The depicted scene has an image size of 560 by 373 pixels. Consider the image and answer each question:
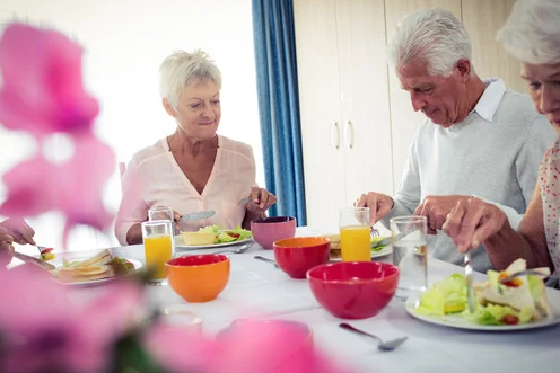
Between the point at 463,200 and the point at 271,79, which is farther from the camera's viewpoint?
the point at 271,79

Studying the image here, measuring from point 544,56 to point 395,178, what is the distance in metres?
2.23

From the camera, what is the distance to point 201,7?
3972 millimetres

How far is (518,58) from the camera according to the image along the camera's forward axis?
1.18m

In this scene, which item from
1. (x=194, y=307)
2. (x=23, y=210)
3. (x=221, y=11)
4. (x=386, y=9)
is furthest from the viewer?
(x=221, y=11)

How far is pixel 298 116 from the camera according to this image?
14.1 feet

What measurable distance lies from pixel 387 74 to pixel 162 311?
3216mm

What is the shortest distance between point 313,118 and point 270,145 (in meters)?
0.38

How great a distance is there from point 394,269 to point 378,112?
250 cm

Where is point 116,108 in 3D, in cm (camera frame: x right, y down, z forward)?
(-8, -4, 26)

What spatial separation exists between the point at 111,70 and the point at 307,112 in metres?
1.45

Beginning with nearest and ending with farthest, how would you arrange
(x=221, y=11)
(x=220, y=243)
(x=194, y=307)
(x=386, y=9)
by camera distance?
(x=194, y=307) → (x=220, y=243) → (x=386, y=9) → (x=221, y=11)

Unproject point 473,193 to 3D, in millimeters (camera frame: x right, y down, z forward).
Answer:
(633, 22, 1823)

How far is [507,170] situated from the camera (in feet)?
5.75

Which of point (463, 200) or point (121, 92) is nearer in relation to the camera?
point (463, 200)

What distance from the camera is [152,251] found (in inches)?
54.9

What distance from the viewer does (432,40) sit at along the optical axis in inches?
69.3

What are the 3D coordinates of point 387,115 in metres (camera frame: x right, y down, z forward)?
(0.64, -0.42, 3.31)

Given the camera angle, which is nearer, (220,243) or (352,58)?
(220,243)

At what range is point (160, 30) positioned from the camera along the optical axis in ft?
12.6

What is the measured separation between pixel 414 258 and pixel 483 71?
6.04 ft

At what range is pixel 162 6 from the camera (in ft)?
12.6

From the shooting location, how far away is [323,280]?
39.7 inches
